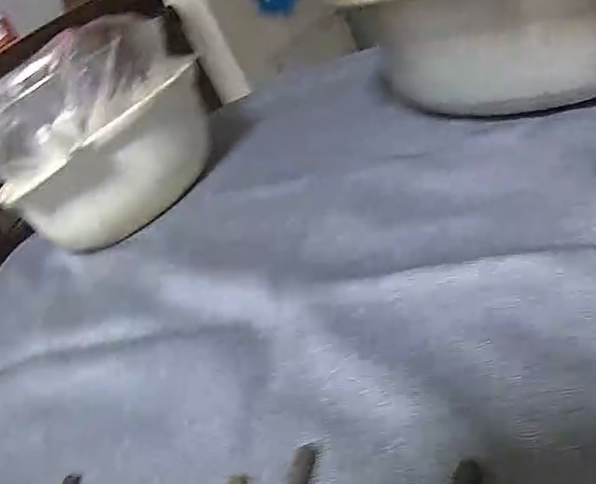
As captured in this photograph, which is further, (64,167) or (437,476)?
(64,167)

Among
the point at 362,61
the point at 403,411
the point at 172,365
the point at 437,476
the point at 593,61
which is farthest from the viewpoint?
the point at 362,61

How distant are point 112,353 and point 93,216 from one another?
5.37 inches

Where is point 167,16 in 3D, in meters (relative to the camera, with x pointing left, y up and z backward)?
(0.215, 0.376, -0.817)

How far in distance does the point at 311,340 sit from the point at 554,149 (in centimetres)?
15.7

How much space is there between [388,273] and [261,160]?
193mm

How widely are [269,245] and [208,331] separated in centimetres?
5.9

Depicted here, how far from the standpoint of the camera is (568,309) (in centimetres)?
16.7

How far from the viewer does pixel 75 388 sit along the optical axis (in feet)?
0.863

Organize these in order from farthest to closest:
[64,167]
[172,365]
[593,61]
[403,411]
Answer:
[64,167], [593,61], [172,365], [403,411]

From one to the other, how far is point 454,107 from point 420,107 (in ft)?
0.141

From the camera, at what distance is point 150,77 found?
365mm

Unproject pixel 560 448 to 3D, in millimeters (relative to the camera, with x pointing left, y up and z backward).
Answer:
(-72, -54, -128)

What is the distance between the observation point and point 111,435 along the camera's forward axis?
0.219 m

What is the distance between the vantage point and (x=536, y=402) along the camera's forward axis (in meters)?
0.143

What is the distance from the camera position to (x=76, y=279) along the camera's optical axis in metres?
0.377

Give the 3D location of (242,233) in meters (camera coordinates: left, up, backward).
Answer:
(0.031, 0.006, -0.308)

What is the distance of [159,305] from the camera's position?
0.936 feet

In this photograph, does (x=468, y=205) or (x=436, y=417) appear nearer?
(x=436, y=417)

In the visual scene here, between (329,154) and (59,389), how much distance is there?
0.694 feet

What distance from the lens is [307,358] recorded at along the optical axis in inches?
7.92

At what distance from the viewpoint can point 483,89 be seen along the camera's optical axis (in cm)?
29.0

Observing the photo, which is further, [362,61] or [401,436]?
[362,61]
